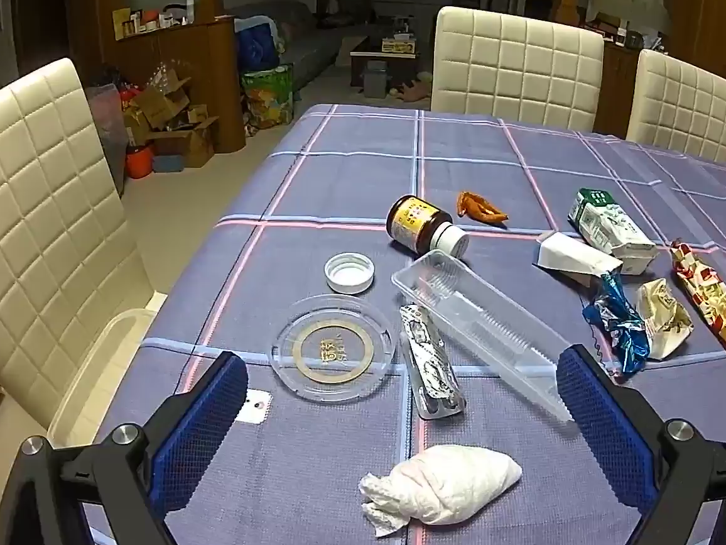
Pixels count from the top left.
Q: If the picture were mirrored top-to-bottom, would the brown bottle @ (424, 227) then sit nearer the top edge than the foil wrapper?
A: no
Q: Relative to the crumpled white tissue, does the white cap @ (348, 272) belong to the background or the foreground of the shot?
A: the background
